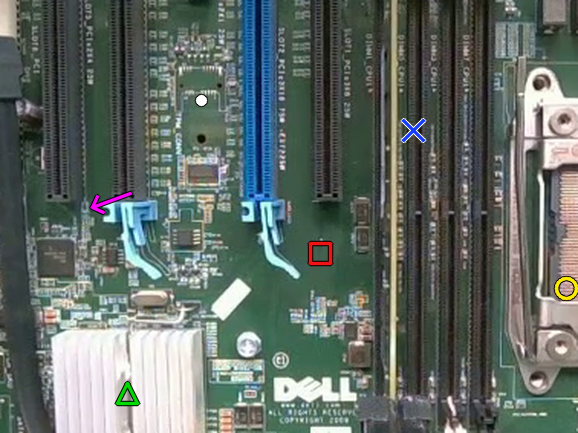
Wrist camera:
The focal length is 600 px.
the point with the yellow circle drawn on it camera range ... 0.183 metres
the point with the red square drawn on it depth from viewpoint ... 0.195 metres
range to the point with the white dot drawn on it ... 0.198 metres
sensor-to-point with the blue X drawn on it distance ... 0.189 metres
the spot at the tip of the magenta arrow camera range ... 0.203 metres
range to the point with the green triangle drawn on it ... 0.195 metres
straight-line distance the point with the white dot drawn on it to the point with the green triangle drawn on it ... 0.096 metres
